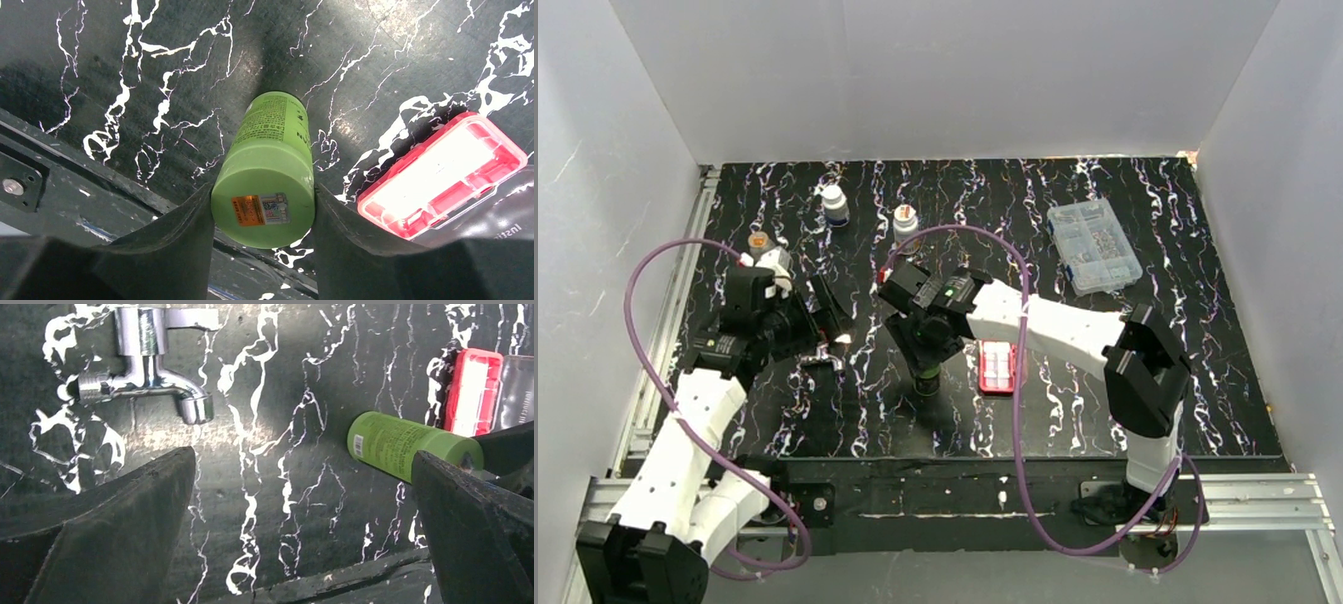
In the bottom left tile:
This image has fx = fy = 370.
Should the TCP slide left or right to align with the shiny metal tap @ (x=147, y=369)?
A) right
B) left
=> B
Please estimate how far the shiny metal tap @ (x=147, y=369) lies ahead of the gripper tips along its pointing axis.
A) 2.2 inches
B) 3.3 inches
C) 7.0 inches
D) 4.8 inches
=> B
